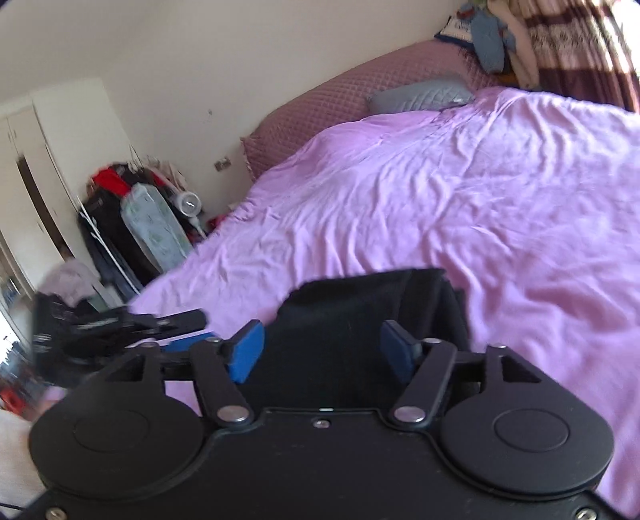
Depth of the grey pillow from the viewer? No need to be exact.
It's roughly 1.4 meters from the lens.
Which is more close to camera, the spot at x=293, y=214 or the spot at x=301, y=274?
Going with the spot at x=301, y=274.
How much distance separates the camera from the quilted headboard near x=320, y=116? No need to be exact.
Around 1.9 meters.
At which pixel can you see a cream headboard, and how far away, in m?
There isn't a cream headboard in this view.
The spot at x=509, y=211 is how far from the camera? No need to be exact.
Its depth is about 0.4 meters.
